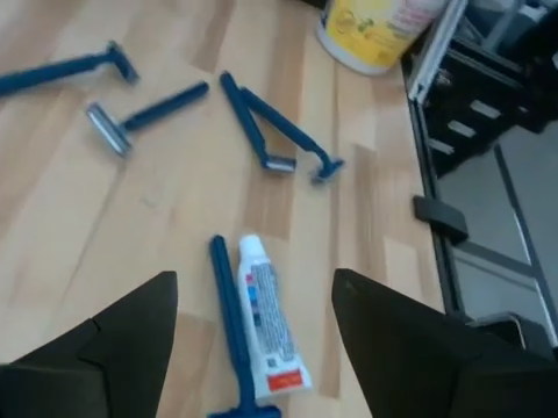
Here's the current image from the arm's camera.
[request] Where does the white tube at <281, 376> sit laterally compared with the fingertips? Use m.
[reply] Right: 0.023 m.
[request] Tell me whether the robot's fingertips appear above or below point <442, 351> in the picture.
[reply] Above.
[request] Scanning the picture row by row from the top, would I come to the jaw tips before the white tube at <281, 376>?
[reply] Yes.
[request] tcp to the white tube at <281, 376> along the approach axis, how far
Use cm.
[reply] 8.1 cm.
